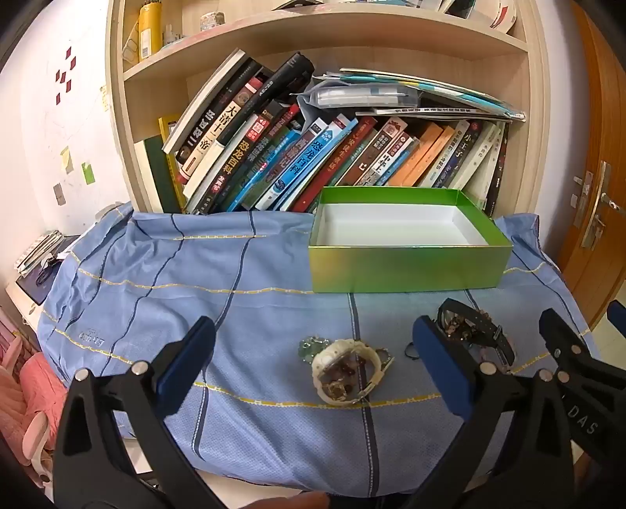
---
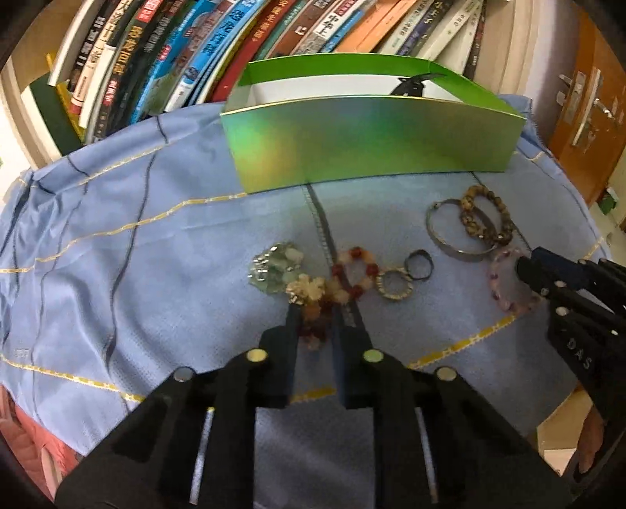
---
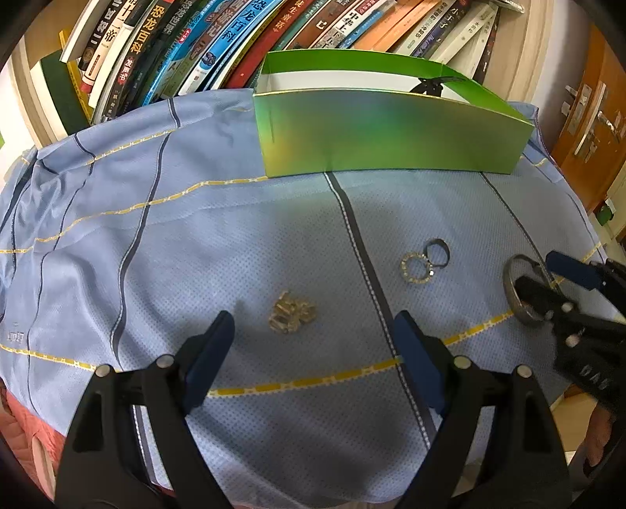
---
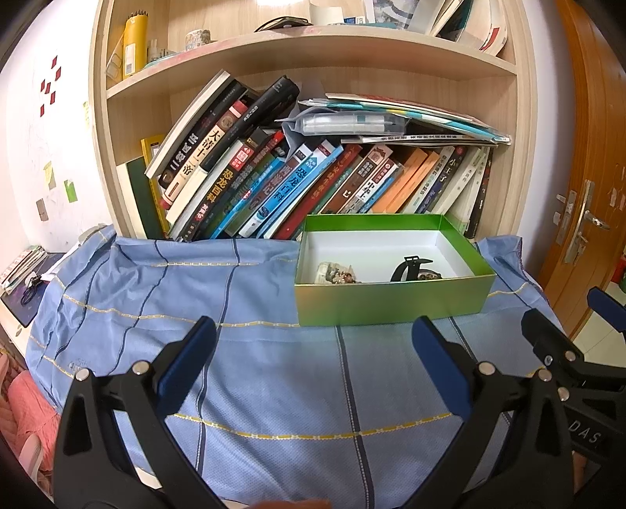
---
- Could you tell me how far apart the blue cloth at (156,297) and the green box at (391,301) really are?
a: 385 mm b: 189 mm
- a
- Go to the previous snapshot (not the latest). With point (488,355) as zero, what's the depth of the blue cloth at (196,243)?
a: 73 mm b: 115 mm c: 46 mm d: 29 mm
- c
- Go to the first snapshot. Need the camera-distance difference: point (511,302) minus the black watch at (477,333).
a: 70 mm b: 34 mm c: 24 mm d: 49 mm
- d
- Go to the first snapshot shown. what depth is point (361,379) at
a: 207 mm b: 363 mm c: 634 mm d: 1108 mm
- a
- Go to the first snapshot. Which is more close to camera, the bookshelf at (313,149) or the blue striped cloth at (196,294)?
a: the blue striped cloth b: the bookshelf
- a
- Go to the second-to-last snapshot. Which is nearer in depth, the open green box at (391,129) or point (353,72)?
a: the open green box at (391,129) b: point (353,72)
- a
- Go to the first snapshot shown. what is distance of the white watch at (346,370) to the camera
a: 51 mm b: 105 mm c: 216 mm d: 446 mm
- c
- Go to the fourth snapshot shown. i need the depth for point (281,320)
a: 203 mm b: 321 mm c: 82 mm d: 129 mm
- b
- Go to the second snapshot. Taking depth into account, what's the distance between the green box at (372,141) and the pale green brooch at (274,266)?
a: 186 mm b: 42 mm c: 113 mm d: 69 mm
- c
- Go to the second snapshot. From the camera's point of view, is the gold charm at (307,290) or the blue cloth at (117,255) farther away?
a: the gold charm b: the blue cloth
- b
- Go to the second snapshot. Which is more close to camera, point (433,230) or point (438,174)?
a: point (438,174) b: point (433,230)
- b
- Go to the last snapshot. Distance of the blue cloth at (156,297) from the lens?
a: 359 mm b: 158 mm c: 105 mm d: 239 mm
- a
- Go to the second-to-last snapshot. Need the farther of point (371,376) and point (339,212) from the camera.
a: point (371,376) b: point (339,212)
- b
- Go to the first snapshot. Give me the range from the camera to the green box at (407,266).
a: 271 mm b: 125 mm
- a
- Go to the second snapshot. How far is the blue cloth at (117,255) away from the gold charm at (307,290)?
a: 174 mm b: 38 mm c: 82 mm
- a
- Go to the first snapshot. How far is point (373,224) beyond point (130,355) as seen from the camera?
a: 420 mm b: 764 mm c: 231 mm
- c
